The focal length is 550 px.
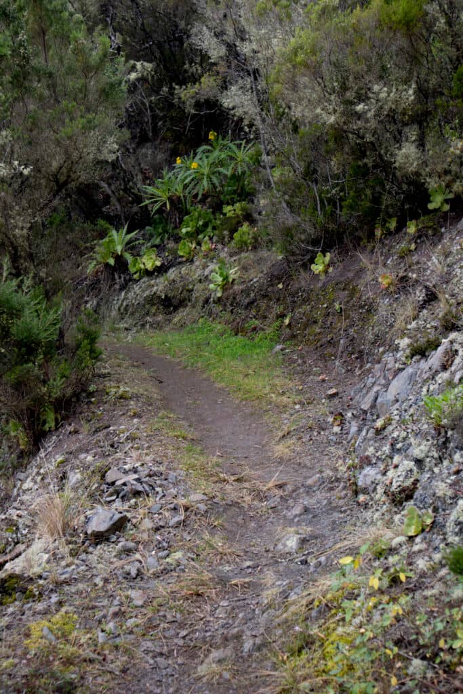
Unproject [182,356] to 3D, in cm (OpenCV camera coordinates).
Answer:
(-74, 15, 821)

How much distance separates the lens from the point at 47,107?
6.65 metres

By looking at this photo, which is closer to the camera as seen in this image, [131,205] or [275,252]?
[275,252]

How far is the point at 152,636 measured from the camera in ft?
9.59

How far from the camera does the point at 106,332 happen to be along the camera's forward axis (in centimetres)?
1083

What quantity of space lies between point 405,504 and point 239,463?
186 centimetres

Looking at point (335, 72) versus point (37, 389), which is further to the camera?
point (335, 72)

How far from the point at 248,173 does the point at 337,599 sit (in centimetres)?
982

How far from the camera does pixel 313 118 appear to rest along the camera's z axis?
7.15 meters

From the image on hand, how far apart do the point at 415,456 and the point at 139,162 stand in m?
11.9

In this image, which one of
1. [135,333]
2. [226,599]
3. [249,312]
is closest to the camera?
[226,599]

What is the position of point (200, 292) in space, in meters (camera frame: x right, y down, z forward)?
(-0.58, -1.03, 10.42)

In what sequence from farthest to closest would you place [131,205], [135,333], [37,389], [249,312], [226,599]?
[131,205], [135,333], [249,312], [37,389], [226,599]

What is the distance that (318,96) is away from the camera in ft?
23.0

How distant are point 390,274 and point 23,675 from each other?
5.44 m

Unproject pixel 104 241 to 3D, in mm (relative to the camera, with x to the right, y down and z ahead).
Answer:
(-2935, -2428, 12664)

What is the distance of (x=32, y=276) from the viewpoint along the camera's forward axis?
635cm

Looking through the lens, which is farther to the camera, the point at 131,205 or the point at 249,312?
the point at 131,205

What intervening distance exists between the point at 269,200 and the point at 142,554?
6380 mm

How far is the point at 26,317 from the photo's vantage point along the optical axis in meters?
5.38

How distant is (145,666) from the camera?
2.71 m

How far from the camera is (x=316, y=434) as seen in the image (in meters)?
5.13

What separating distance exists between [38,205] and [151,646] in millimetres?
5200
